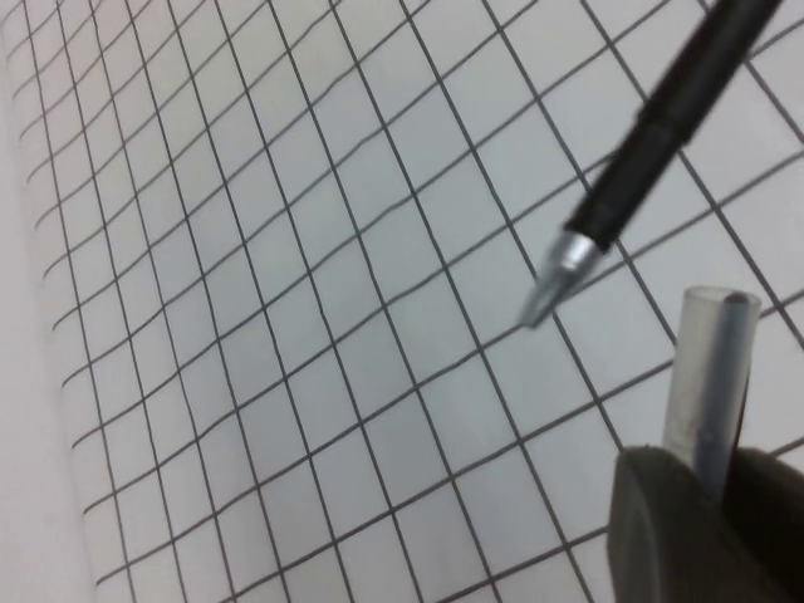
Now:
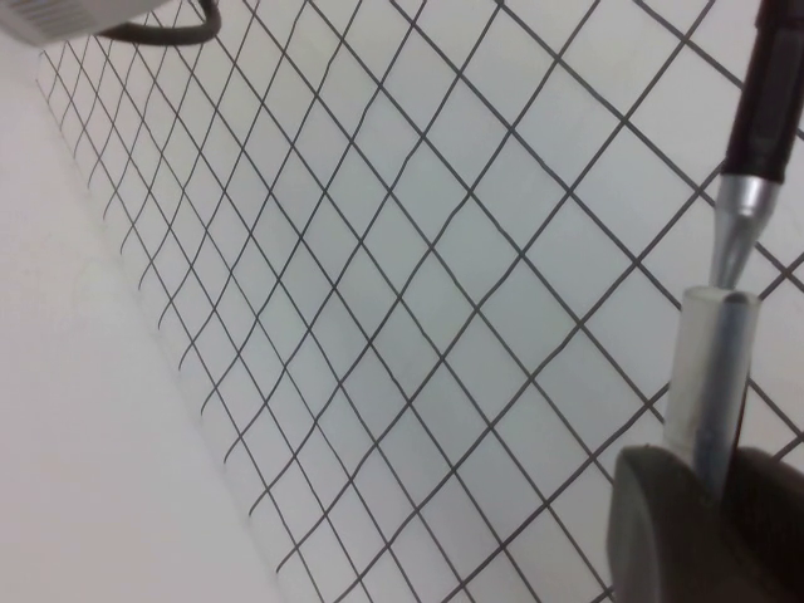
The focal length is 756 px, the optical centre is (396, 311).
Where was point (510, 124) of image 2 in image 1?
[470, 145]
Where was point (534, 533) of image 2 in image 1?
[368, 540]
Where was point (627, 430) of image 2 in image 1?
[489, 463]
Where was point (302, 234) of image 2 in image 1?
[225, 182]
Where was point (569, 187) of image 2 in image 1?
[507, 221]
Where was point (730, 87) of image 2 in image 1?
[681, 177]
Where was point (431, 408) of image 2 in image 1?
[304, 393]
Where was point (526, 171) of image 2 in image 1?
[471, 193]
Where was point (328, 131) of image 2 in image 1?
[286, 91]
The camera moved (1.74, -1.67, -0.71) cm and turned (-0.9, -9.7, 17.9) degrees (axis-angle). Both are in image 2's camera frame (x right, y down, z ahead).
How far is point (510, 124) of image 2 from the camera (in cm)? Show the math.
In image 1: (470, 145)
Lens distortion: small
Without the rotation = (470, 145) rotated by (0.9, 9.7, -17.9) degrees = (542, 93)
Shift in x = 542 − 510 = 32 px
Pixels from centre = 542 − 396 = 146 px
Depth = (focal length × move right − pixels from centre × move ahead) / shift = (756 × 1.74 − 146 × (-0.71)) / 32 = (1315.44 − (-103.66)) / 32 = 1419.1 / 32 = 44.3 cm
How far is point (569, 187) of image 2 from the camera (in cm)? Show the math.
In image 1: (507, 221)
Lens distortion: small
Without the rotation = (507, 221) rotated by (0.9, 9.7, -17.9) degrees = (604, 154)
Shift in x = 604 − 569 = 35 px
Pixels from centre = 604 − 396 = 208 px
Depth = (focal length × move right − pixels from centre × move ahead) / shift = (756 × 1.74 − 208 × (-0.71)) / 35 = (1315.44 − (-147.68)) / 35 = 1463.12 / 35 = 41.8 cm
